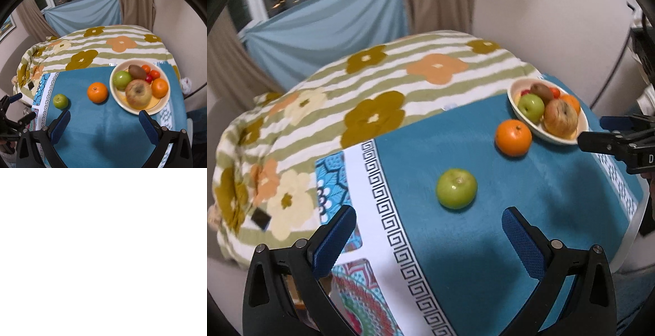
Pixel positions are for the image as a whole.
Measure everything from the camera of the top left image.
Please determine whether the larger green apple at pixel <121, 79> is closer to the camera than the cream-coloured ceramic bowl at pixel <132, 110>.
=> Nope.
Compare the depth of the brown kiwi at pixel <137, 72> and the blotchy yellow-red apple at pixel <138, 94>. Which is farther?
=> brown kiwi
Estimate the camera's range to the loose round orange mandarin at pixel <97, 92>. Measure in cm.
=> 21.6
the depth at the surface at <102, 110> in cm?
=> 23.3
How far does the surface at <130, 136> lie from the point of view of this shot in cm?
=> 18.1
